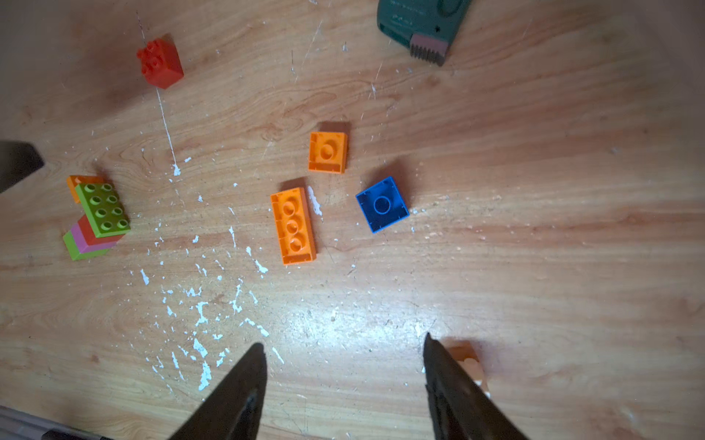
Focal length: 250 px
<question>How far ahead of your fingertips is the orange brick at (290,206), counting only the way the gripper faces?
a) 14.7 centimeters
b) 9.9 centimeters</question>
<answer>a) 14.7 centimeters</answer>
<question>Quick one: fingertip distance to the long lime green brick at (99,197)?
a) 73.5 centimeters
b) 37.0 centimeters</question>
<answer>b) 37.0 centimeters</answer>
<question>Do we move right or left to line up with the blue brick at (380,200)?
a) left
b) right</question>
<answer>b) right</answer>
<question>how far is the blue brick at (380,200) off the gripper line vertically in the hand cam</question>
<answer>Up: 1.0 centimeters.</answer>
